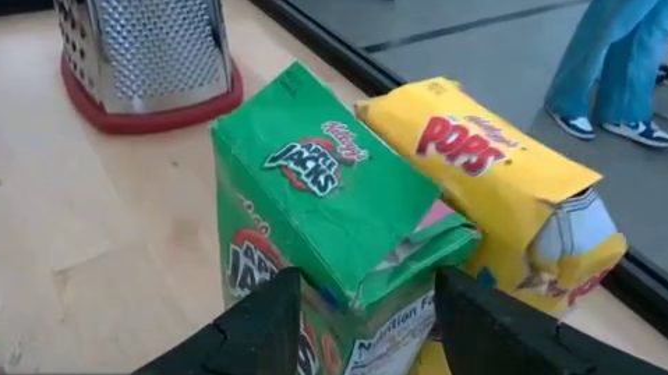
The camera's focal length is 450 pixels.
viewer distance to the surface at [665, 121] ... 2122 millimetres
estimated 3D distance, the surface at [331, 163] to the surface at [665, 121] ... 2546 millimetres
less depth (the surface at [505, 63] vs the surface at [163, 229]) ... the surface at [163, 229]
